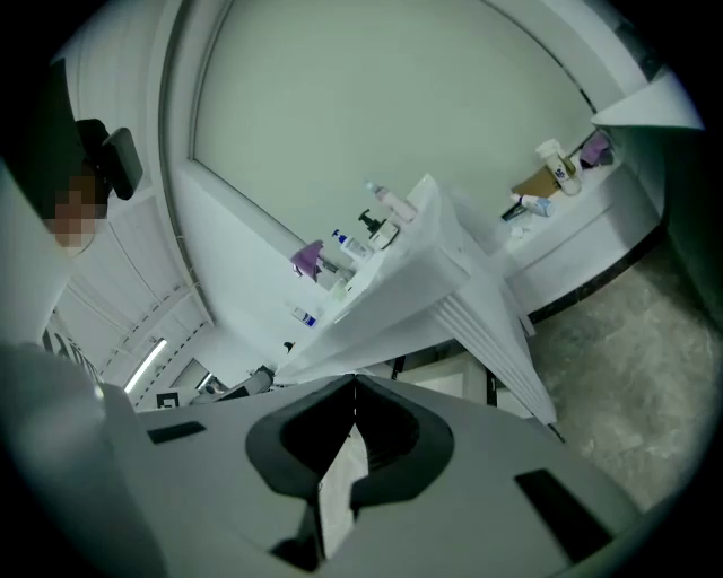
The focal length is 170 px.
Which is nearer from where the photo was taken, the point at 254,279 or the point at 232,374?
the point at 254,279

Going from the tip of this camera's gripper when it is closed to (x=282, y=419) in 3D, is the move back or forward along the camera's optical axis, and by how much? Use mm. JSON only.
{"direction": "back", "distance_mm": 50}

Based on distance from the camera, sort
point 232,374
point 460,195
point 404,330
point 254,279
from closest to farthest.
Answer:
point 404,330 < point 460,195 < point 254,279 < point 232,374

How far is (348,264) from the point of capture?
3.376 feet

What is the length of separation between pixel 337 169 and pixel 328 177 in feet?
0.206

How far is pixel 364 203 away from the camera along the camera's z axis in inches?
29.38

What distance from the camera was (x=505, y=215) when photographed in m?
0.542

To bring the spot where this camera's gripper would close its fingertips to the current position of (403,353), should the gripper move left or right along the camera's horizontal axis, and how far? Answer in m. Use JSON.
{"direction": "right", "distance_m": 0.085}

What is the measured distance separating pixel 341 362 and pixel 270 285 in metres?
1.052

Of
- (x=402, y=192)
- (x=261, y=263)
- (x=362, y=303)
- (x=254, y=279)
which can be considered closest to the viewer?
(x=362, y=303)

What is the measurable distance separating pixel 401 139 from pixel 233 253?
1355 millimetres

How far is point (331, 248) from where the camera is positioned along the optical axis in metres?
0.996

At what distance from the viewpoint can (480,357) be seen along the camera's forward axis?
220 mm

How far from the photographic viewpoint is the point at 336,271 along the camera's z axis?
740 millimetres

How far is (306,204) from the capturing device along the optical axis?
33.66 inches

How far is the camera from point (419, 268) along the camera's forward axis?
12.7 centimetres

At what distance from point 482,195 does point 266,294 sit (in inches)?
61.54

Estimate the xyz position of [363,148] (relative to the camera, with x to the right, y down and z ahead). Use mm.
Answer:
(19, -600, 582)

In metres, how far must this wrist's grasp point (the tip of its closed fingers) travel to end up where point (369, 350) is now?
0.214

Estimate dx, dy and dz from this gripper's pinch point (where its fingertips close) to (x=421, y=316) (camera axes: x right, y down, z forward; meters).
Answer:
(0.089, -0.022, 0.106)

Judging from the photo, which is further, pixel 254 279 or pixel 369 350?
pixel 254 279

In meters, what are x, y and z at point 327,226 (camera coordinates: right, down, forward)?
(-0.176, -0.371, 0.903)

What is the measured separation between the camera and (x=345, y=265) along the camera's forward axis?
1045 mm

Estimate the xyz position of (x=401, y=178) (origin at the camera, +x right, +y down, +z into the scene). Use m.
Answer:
(0.178, -0.474, 0.619)

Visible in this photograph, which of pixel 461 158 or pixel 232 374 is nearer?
pixel 461 158

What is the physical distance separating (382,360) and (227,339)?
4.509m

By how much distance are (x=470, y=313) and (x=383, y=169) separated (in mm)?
693
